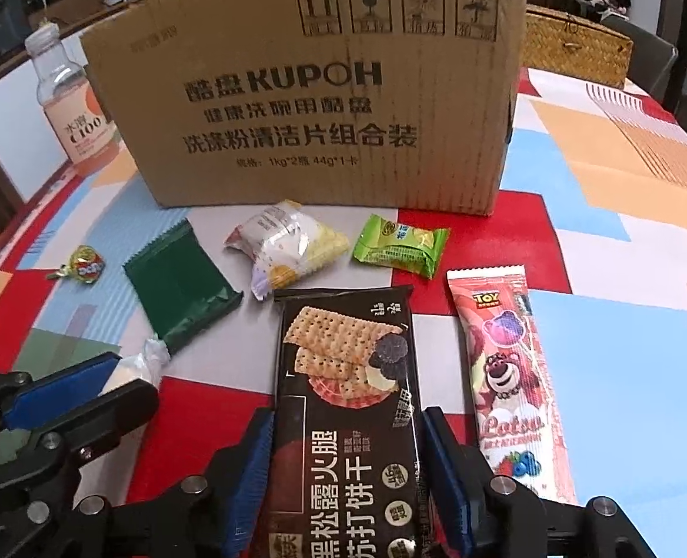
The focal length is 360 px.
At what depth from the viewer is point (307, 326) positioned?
135mm

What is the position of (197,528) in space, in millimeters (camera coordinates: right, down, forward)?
(-32, 52, 60)

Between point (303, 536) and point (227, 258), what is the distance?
157 millimetres

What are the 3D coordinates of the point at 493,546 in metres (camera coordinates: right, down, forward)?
(0.032, 0.055, 0.056)

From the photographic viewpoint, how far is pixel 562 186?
22.0 cm

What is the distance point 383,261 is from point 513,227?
3.33 inches

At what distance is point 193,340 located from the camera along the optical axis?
169 millimetres

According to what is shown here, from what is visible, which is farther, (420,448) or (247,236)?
(247,236)

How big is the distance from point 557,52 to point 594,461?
1.697ft

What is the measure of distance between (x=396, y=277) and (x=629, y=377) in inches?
5.09

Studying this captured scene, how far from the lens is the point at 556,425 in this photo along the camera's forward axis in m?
0.110

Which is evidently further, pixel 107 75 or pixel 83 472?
pixel 107 75

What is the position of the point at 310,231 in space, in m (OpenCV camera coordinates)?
(-0.016, -0.022, 0.171)

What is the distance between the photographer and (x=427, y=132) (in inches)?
6.48

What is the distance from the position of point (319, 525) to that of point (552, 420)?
9.1 centimetres

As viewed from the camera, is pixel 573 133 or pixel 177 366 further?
pixel 573 133

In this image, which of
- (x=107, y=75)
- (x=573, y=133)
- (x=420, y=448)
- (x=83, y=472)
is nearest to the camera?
(x=420, y=448)

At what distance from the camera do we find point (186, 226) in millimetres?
219

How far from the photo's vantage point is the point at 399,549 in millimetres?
79

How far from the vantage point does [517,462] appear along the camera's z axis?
0.345ft

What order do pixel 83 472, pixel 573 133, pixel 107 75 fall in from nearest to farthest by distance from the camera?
pixel 83 472, pixel 107 75, pixel 573 133

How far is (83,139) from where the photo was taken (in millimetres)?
305

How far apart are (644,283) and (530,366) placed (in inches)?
4.53
